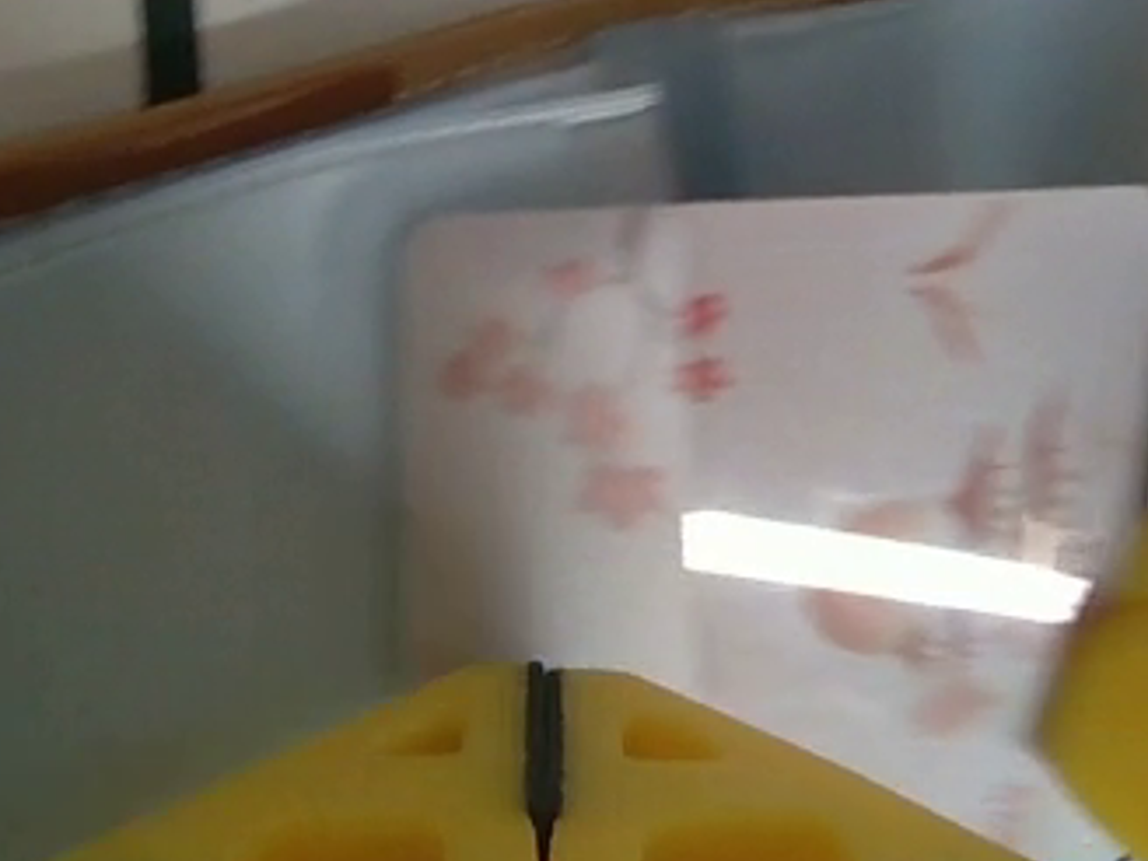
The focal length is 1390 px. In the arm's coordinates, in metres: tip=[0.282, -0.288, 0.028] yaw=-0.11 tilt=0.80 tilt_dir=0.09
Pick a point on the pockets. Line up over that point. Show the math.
Pockets: pixel (117, 547)
Where the gripper would land: (439, 670)
Error right in the image ≈ -0.021 m
Error up in the image ≈ 0.019 m
Image right, in the arm's axes = (cos(yaw), sin(yaw)) = (cos(-0.11), sin(-0.11)) = (0.994, -0.110)
Image up, in the arm's axes = (-sin(yaw), cos(yaw)) = (0.110, 0.994)
Move = error right * image right + error up * image up = -0.021 * (0.994, -0.110) + 0.019 * (0.110, 0.994) = (-0.019, 0.021) m
New position = tip + move = (0.282, -0.288) + (-0.019, 0.021) = (0.263, -0.267) m
Distance to move = sqrt((-0.019)^2 + 0.021^2) = 0.028 m
Lined up before the move (within 0.02 m)? 0.028 >= 0.02, so no
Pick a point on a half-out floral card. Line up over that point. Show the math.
Half-out floral card: pixel (813, 404)
Where the gripper would land: (439, 670)
Error right in the image ≈ 0.024 m
Error up in the image ≈ 0.019 m
Image right, in the arm's axes = (cos(yaw), sin(yaw)) = (cos(-0.11), sin(-0.11)) = (0.994, -0.110)
Image up, in the arm's axes = (-sin(yaw), cos(yaw)) = (0.110, 0.994)
Move = error right * image right + error up * image up = 0.024 * (0.994, -0.110) + 0.019 * (0.110, 0.994) = (0.026, 0.016) m
New position = tip + move = (0.282, -0.288) + (0.026, 0.016) = (0.308, -0.272) m
Distance to move = sqrt(0.026^2 + 0.016^2) = 0.031 m
Lined up before the move (within 0.02 m)? 0.031 >= 0.02, so no
